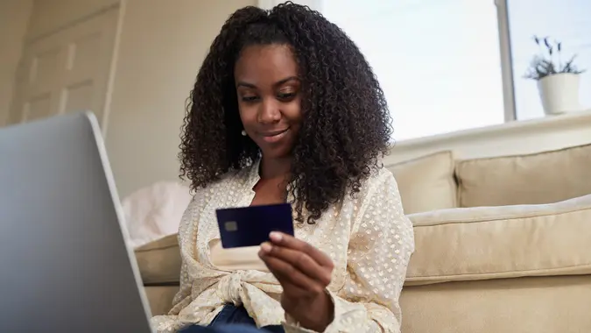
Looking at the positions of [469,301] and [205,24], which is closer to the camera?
[469,301]

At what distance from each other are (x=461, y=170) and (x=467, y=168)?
0.02m

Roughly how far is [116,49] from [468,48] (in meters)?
1.84

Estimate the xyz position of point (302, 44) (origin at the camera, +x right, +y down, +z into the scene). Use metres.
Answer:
(0.01, -0.23, 1.06)

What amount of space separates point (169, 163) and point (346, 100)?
166 centimetres

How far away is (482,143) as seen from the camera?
1769 millimetres

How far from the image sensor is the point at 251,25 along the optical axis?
113cm

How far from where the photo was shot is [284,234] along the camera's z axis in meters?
0.62

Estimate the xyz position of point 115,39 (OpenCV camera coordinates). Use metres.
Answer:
(-0.96, -0.67, 2.94)

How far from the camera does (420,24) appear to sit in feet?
6.91

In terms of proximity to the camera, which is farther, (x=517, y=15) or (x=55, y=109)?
(x=55, y=109)

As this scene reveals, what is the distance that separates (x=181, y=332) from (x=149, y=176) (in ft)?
7.10

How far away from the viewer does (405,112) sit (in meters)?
2.07

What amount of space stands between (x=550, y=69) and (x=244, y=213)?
1428 mm

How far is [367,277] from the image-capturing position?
87cm

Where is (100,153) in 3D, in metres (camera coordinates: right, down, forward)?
(-0.16, -0.01, 0.46)

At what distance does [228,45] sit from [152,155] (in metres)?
1.58

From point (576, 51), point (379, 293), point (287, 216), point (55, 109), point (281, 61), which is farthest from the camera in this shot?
point (55, 109)

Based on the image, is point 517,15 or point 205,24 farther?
point 205,24

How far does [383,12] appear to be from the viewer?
223 centimetres

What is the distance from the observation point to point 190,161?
1.24 m

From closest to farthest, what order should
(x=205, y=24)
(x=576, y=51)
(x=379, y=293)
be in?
(x=379, y=293)
(x=576, y=51)
(x=205, y=24)

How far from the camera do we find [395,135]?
6.88 ft
